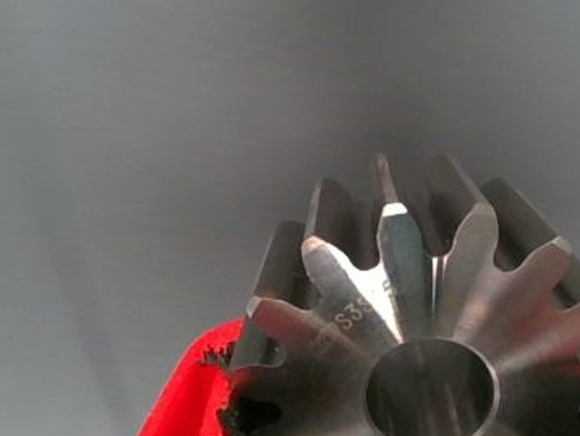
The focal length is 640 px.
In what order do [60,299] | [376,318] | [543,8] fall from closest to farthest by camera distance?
[376,318]
[543,8]
[60,299]

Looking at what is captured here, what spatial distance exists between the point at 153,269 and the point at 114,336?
0.098ft

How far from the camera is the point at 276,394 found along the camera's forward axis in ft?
0.254

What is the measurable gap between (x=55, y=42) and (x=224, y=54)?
44 mm

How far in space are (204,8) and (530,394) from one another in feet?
0.432

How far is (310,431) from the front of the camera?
0.078 meters

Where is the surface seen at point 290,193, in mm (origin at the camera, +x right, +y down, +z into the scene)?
(1, -7, 193)

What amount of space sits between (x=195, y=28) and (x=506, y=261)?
0.405 ft

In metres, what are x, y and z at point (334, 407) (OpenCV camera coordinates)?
(0.006, 0.023, 0.077)

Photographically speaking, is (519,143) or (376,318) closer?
(376,318)

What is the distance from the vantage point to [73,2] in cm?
16.8

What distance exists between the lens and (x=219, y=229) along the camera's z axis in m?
0.198

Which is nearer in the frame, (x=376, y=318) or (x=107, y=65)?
(x=376, y=318)

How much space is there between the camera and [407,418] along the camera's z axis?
0.255 feet

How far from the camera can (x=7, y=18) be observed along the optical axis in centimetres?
17.0

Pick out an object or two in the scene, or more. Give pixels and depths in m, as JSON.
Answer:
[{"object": "larger gear", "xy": [426, 371], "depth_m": 0.076}]

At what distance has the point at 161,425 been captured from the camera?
2.82 inches

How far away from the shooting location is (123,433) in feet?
0.783
